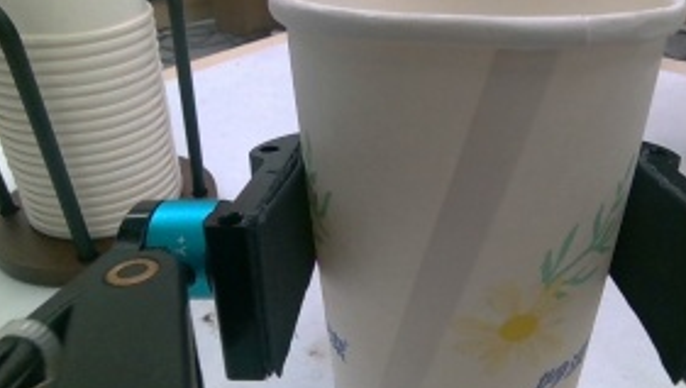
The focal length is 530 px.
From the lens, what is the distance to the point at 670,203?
75 millimetres

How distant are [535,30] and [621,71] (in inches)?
0.59

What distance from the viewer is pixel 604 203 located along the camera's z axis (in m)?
0.074

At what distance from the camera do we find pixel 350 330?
9.5cm

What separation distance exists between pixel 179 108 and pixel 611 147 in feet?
1.308

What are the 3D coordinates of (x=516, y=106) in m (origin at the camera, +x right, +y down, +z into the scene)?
(0.021, -0.011, 0.063)

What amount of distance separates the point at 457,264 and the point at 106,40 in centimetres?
20.0

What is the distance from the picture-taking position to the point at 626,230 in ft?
0.292

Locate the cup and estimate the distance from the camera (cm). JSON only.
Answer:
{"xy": [477, 206], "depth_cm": 7.0}

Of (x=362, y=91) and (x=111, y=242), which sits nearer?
(x=362, y=91)

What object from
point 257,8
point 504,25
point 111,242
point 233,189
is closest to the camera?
point 504,25

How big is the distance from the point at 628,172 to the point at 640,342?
175 mm

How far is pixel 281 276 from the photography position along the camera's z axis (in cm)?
8.4

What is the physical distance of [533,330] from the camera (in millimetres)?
82

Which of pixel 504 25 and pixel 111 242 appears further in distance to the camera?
pixel 111 242

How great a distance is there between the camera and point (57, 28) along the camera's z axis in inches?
8.36

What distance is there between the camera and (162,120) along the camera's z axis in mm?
266

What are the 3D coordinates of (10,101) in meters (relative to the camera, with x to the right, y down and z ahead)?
(-0.132, -0.038, 0.227)
